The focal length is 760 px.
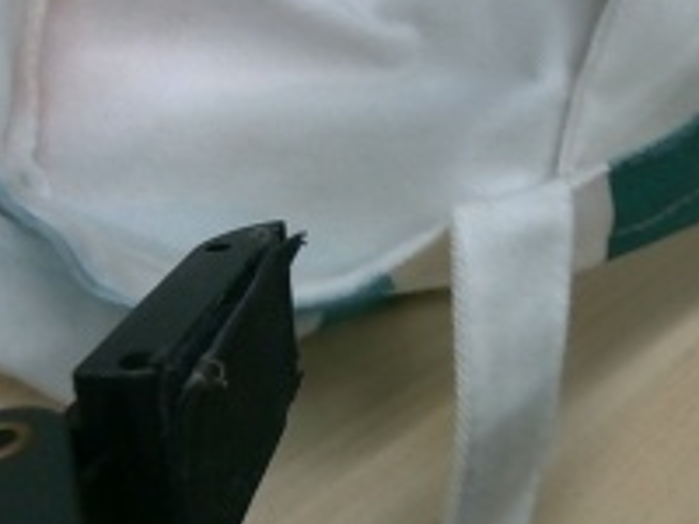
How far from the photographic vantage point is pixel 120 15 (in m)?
0.197

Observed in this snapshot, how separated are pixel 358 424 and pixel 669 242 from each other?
99mm

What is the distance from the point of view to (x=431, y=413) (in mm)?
173

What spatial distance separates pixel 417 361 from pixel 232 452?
10.2cm

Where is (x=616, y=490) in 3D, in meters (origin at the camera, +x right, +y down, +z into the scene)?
(0.059, 0.051, 0.163)

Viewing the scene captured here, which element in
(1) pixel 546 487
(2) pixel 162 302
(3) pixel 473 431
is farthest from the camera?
(1) pixel 546 487

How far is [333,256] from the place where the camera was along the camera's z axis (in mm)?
177

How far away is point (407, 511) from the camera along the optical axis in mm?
162

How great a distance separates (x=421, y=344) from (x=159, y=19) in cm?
10.3

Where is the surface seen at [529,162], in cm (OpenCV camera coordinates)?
(4.2, -2.3, 17.4)

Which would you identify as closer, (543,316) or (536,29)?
(543,316)

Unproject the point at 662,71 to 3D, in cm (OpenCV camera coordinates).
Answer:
(7.4, -4.5, 16.8)

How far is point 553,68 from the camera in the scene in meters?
0.172

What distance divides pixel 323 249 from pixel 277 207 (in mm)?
16

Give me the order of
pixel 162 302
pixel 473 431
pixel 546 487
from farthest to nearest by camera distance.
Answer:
pixel 546 487
pixel 473 431
pixel 162 302

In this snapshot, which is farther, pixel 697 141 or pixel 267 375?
pixel 697 141

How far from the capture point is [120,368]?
0.071 m

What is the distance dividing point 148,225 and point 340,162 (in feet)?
0.151

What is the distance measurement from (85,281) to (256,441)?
0.221ft

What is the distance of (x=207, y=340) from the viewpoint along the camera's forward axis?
0.079 m

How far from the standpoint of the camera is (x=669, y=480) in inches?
6.46

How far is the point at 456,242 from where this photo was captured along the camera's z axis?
0.132 metres

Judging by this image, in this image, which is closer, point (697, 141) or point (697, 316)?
point (697, 141)
